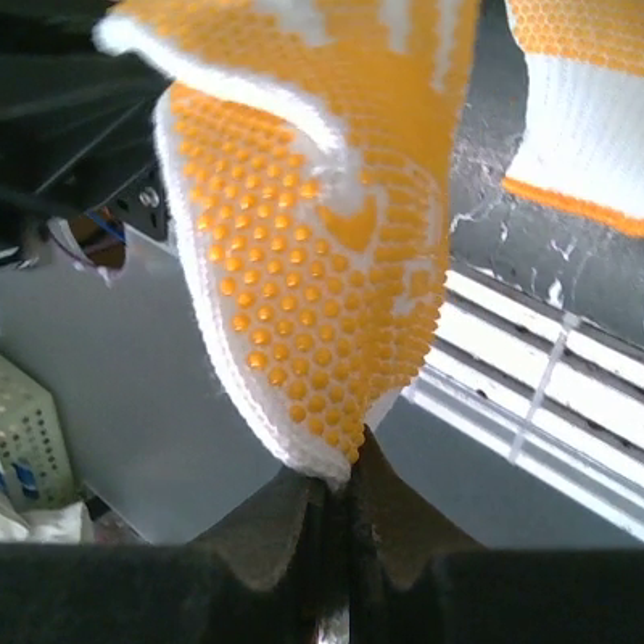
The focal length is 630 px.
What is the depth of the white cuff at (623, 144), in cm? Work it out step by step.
Real size ~ 5.2 cm
Edges: (608, 222), (638, 76)
Size in pixels = sqrt((638 - 608)**2 + (222 - 76)**2) = 149 px
Depth = focal length * real size / size in pixels = 630 * 5.2 / 149 = 22.0 cm
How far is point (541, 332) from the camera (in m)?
0.300
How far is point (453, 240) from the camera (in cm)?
30.8
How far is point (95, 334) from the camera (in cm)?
59.2
